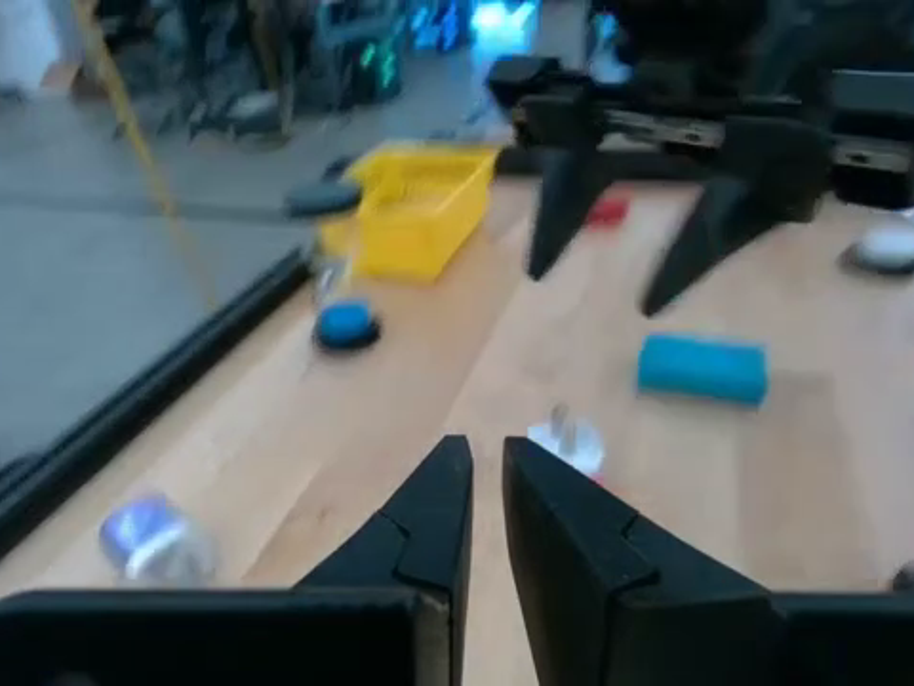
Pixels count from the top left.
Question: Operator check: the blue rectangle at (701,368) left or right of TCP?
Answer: Hmm, right.

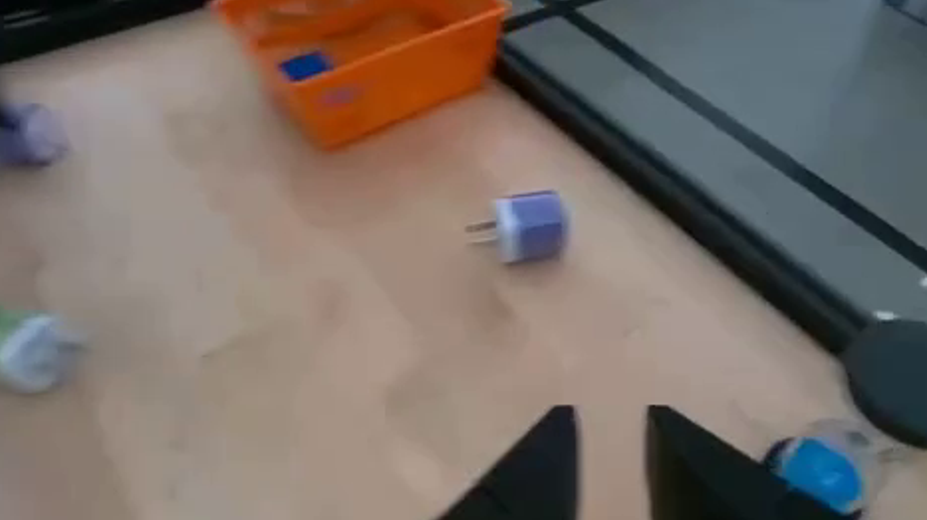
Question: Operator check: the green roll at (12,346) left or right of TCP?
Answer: Hmm, left.

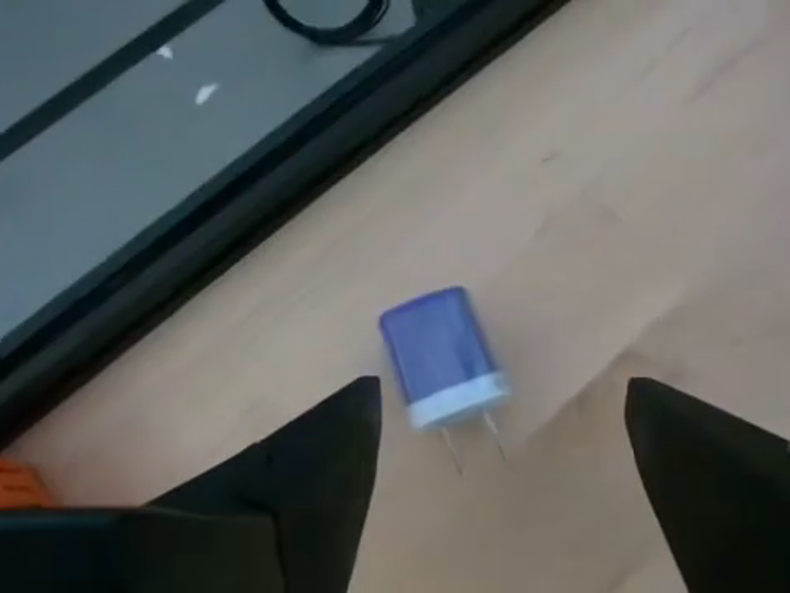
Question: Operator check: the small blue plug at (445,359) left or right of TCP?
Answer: Hmm, left.

